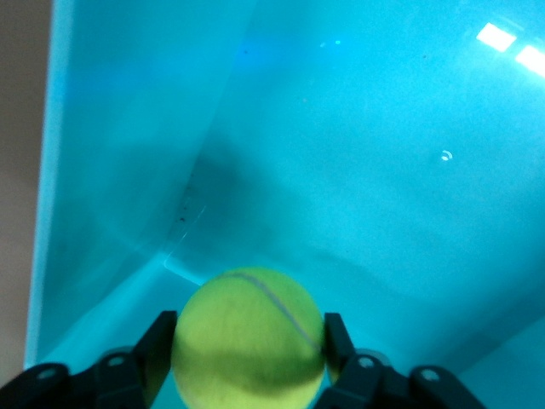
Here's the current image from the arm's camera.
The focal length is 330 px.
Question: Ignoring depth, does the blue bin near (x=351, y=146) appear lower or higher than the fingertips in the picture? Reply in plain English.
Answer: In the picture, the blue bin near (x=351, y=146) appears higher than the fingertips.

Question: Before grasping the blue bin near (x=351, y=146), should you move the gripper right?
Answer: yes

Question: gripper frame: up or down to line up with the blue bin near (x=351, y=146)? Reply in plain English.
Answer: Move the gripper up.

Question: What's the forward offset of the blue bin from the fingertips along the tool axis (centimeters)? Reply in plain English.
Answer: 1.5 centimetres along the approach axis.

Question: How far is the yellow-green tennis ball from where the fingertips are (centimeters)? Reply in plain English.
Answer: Approximately 3.3 centimetres.

